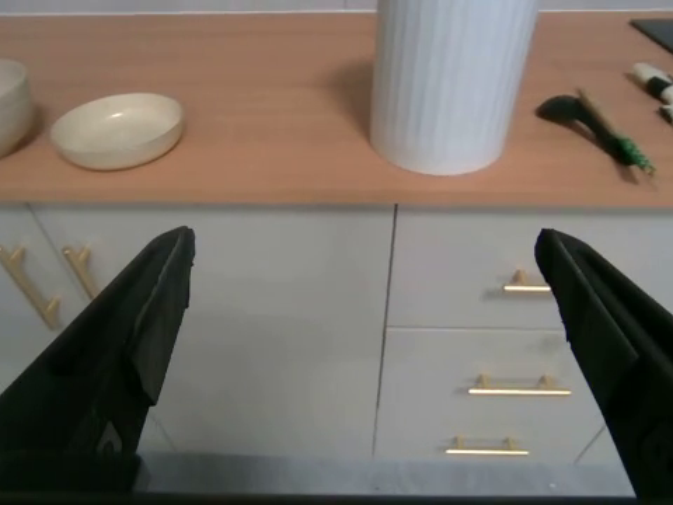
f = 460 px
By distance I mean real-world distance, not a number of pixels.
Query: Estimate the distance that separates the spot at (178, 118) and the spot at (414, 425). Tell me briefly.
Result: Around 0.579 m.
Query: Which sits closer to the camera, the spot at (171, 413) or the spot at (260, 201), in this frame? Tell me briefly.
Result: The spot at (260, 201) is nearer.
Query: Does the spot at (41, 178) or the spot at (574, 413) sit farther from the camera? Tell me briefly.
Result: The spot at (574, 413).
Query: For this image, determine the depth of the spot at (178, 118). Tell me briefly.
Result: It's 0.465 m away.
Query: Please give distance of the spot at (574, 413) from the spot at (428, 84). Tell me briefly.
Result: About 0.597 m.
Query: How far is it from the spot at (41, 178) over to the spot at (171, 413)? Tell me briefly.
Result: 0.469 m or so.
